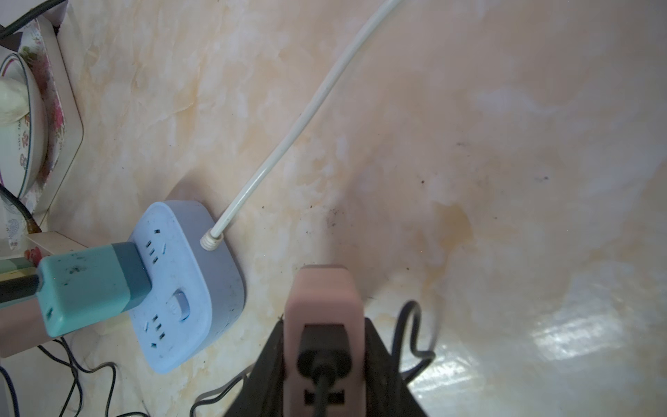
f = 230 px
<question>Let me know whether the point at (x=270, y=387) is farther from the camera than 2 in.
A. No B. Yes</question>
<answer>B</answer>
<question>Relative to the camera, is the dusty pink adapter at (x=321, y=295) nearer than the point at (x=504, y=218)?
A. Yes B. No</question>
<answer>A</answer>
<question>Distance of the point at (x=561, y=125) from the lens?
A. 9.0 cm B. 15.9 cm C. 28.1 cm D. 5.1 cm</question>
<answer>A</answer>
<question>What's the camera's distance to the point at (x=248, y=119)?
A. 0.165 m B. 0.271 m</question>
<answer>A</answer>
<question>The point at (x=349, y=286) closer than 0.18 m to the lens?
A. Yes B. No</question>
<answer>A</answer>
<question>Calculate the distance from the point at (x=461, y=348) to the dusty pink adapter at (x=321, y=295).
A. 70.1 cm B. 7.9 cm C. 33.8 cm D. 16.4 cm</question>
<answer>B</answer>
